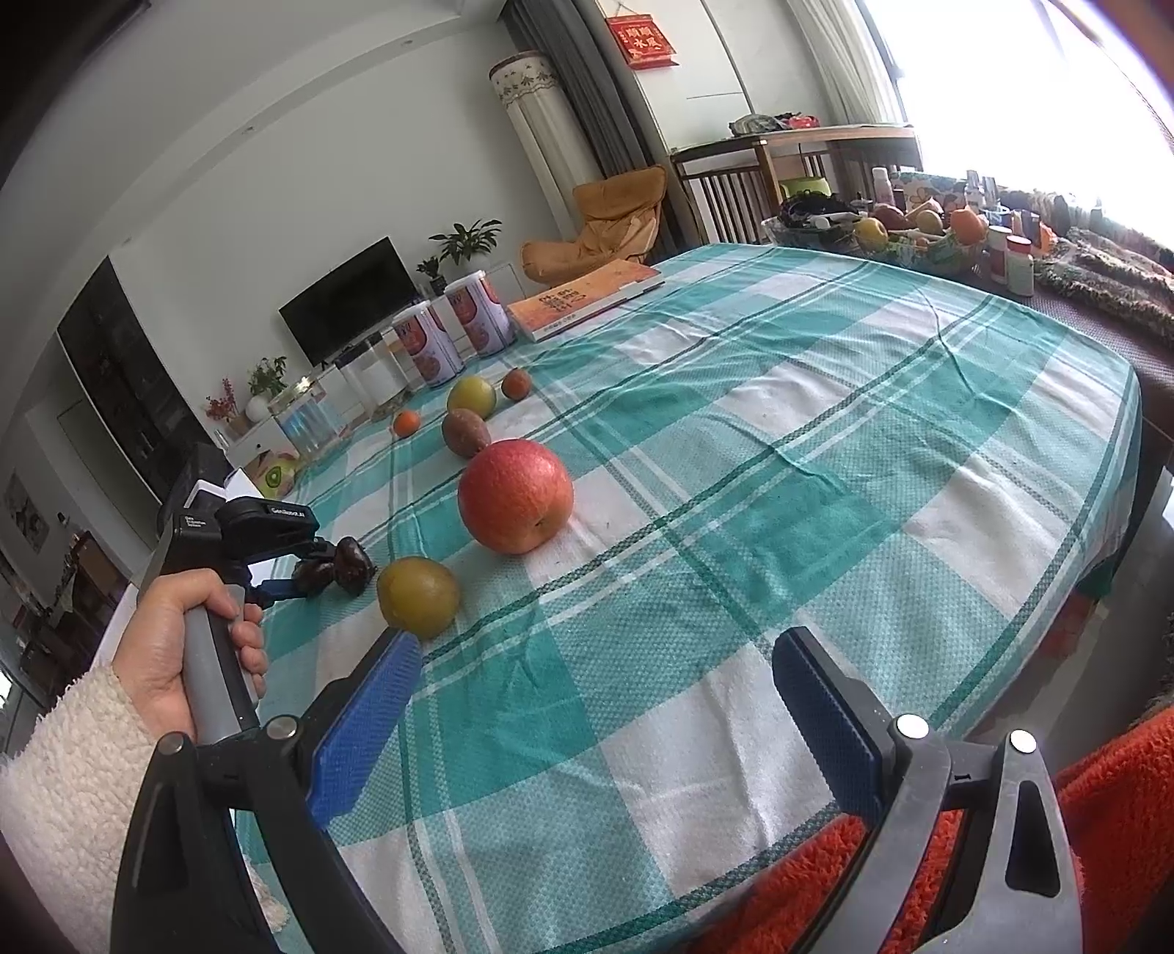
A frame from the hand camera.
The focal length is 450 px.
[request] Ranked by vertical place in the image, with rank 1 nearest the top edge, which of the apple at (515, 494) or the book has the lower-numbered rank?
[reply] The book
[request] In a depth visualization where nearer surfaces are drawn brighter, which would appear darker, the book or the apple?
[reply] The book
